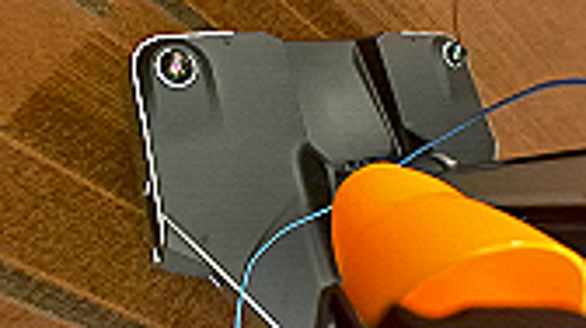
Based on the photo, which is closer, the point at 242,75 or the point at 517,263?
the point at 517,263

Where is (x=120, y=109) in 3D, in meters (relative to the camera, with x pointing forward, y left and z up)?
(0.643, 0.350, 0.111)

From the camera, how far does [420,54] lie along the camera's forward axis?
2.018 ft

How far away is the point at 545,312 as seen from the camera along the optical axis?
0.083 m

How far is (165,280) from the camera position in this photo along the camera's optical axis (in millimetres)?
647

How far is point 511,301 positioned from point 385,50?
52.2 cm

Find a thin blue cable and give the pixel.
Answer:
(273, 239)

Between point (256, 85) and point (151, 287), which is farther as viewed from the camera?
point (151, 287)

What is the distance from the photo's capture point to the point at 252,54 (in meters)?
0.466

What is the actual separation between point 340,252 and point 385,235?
0.035 m

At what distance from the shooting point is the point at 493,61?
111.0cm

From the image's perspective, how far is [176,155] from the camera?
0.403 metres

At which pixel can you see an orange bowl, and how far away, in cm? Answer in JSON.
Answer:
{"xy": [444, 246], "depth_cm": 11.7}

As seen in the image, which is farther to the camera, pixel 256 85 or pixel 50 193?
pixel 50 193

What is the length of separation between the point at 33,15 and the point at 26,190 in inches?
13.14

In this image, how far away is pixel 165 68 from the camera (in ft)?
1.371

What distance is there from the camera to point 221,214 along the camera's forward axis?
1.311ft

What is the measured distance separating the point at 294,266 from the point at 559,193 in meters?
0.287

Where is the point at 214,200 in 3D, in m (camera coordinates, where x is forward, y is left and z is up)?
(0.402, 0.099, -0.046)
